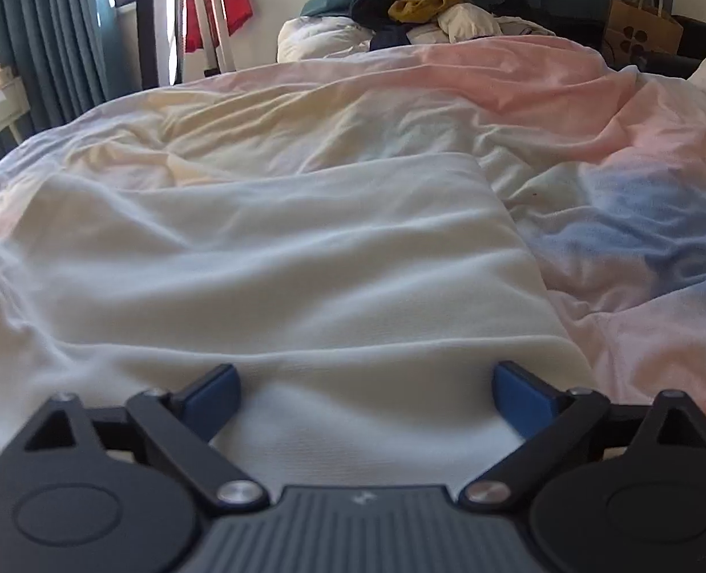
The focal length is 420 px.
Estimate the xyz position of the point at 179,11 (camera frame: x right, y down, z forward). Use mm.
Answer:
(-537, -830, 1010)

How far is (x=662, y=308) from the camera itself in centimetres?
21.3

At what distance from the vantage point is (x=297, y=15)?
1.402 m

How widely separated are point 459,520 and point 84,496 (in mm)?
59

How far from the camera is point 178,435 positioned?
0.246 ft

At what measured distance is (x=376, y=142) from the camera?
405 mm

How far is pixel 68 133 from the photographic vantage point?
549 mm

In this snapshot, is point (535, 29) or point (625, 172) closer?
point (625, 172)

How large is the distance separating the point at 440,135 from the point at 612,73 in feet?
1.020

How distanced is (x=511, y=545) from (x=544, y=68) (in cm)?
55.0

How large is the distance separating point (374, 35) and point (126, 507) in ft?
4.282

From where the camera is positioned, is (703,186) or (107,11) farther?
(107,11)

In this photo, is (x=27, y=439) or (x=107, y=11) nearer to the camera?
(x=27, y=439)

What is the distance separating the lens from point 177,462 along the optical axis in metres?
0.067

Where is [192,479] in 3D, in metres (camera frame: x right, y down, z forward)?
(-0.027, 0.033, 0.063)

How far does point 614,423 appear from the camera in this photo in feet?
0.248

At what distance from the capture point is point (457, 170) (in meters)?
0.264

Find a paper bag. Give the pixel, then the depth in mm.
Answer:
[641, 25], 1083 mm

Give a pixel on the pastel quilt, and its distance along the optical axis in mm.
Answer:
(616, 145), 367 mm
